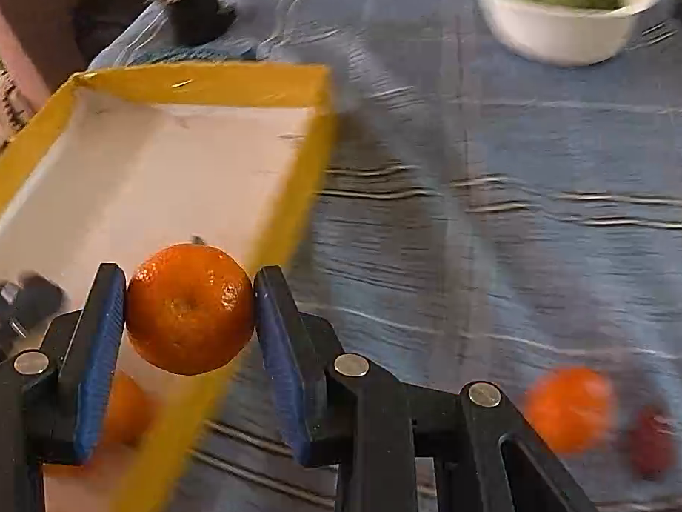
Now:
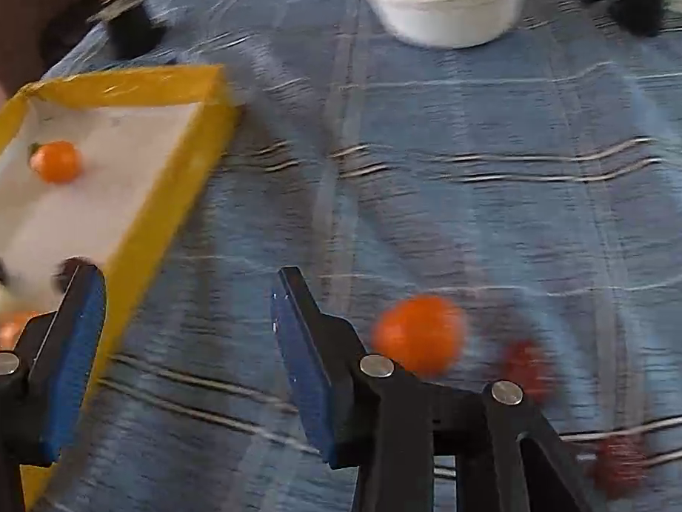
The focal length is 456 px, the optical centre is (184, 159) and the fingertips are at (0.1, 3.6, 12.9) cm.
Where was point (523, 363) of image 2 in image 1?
[649, 430]
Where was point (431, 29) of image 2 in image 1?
[551, 42]
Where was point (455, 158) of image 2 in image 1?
[584, 197]
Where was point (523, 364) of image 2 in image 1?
[649, 431]
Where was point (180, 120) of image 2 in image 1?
[278, 128]
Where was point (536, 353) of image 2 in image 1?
[660, 419]
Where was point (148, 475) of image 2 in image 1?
out of view
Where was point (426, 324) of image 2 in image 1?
[576, 394]
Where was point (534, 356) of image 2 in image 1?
[658, 422]
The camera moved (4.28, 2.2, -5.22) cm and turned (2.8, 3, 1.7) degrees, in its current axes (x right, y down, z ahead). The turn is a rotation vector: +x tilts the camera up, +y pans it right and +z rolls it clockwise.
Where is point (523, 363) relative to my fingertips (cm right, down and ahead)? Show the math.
Match in image 1: (649, 430)
Lens distortion: too large to triangulate
Depth by eye ≈ 13.2 cm
Right of the camera ≈ 13.7 cm
Down from the camera ≈ 8.2 cm
From the fingertips = (right, down, depth) − fingertips = (13.7, 8.2, 13.2) − (0.1, 3.6, 12.9) = (13.6, 4.6, 0.3) cm
If I closed now, would that point be between the fingertips? no
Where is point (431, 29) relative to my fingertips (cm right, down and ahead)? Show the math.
Match in image 1: (551, 42)
Lens distortion: too large to triangulate
Depth by eye ≈ 27.8 cm
Right of the camera ≈ 17.4 cm
Down from the camera ≈ -9.2 cm
From the fingertips = (right, down, depth) − fingertips = (17.4, -9.2, 27.8) − (0.1, 3.6, 12.9) = (17.3, -12.8, 14.9) cm
If I closed now, would that point be between the fingertips? no
